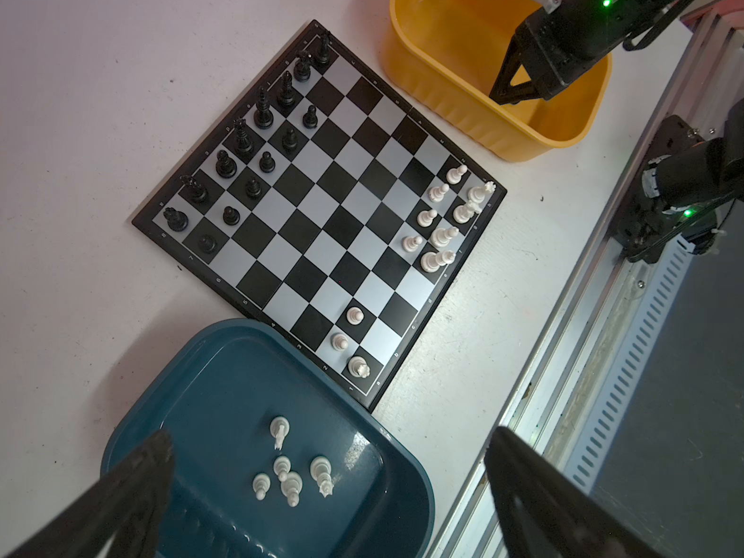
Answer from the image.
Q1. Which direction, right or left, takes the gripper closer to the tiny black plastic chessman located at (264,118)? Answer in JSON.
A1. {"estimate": "left"}

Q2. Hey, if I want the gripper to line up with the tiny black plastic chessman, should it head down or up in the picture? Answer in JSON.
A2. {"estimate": "up"}

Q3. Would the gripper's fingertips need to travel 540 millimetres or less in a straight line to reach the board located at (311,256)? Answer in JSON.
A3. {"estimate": true}

